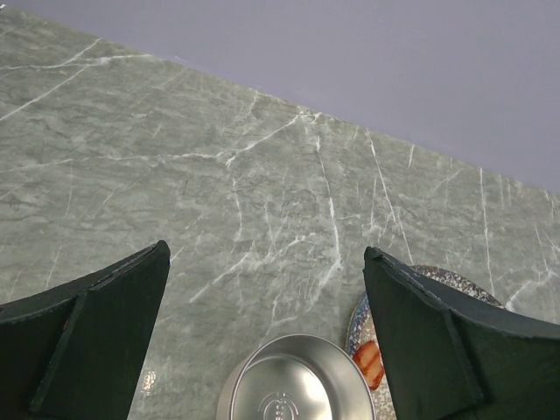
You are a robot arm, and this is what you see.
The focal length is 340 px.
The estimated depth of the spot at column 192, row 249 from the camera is 353 millimeters.
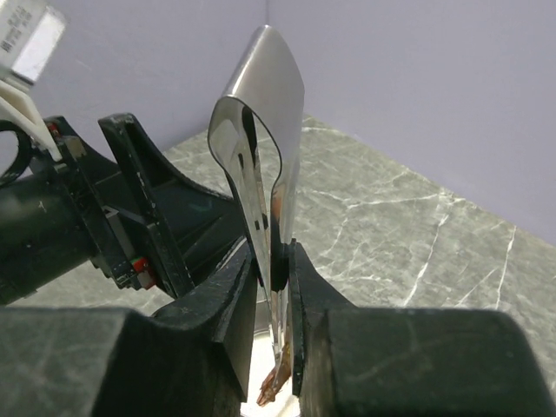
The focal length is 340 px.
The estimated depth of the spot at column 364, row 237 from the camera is 505 millimeters.
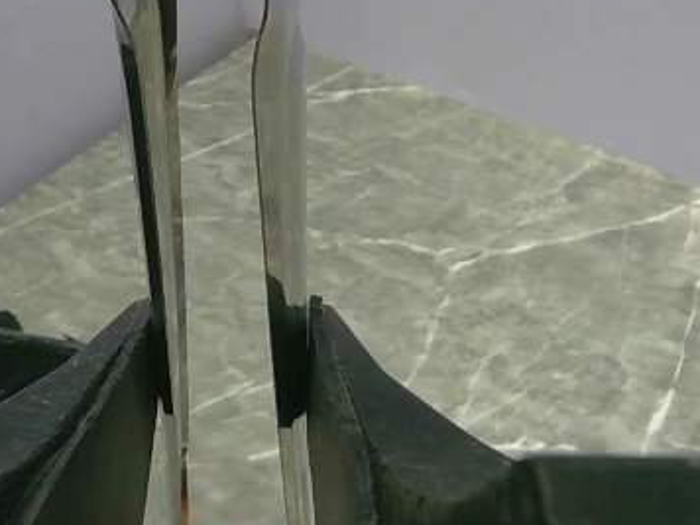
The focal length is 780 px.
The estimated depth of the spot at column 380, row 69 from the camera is 677 millimeters.
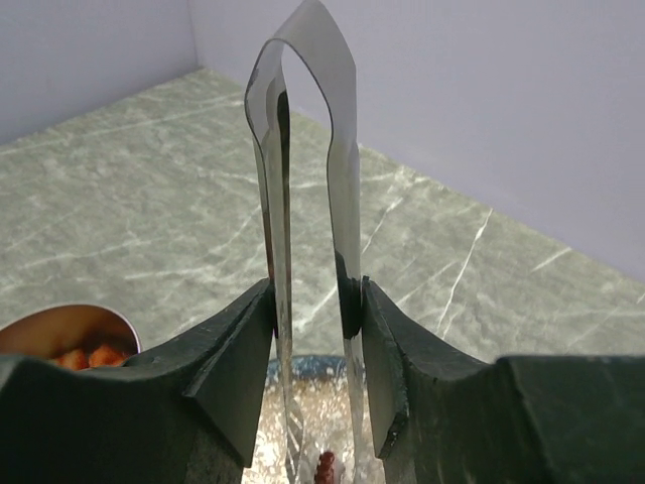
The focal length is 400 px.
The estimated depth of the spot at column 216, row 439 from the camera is 78 millimeters.
